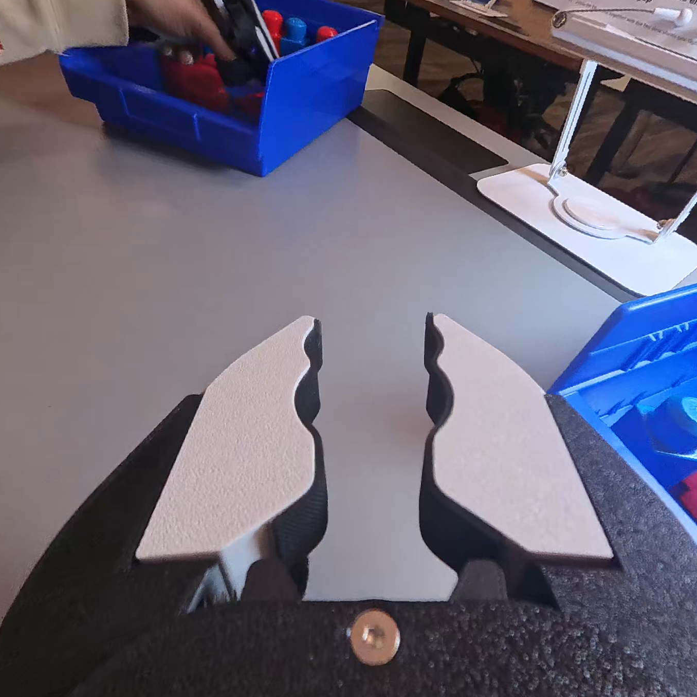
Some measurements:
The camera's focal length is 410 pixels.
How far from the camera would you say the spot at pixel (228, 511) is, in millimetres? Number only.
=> 70
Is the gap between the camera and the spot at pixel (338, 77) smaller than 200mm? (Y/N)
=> N
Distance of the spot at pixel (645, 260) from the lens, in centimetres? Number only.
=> 39.7
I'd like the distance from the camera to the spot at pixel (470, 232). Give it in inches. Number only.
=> 15.7
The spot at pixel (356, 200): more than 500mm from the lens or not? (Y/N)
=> N
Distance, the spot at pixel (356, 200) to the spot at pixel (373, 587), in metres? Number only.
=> 0.338
